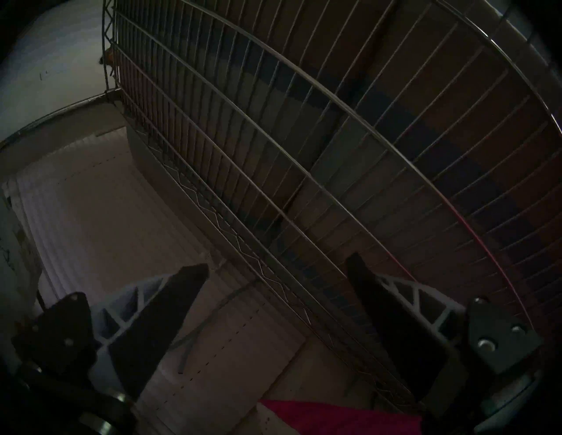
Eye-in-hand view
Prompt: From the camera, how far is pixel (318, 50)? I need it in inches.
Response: 6.1 in.

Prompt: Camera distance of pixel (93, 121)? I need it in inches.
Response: 18.7 in.

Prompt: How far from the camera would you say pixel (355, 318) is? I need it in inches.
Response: 11.7 in.

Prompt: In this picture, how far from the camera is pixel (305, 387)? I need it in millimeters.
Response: 376 mm.

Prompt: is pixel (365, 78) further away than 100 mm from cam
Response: Yes.

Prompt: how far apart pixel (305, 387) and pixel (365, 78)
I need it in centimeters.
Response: 50.0 cm.

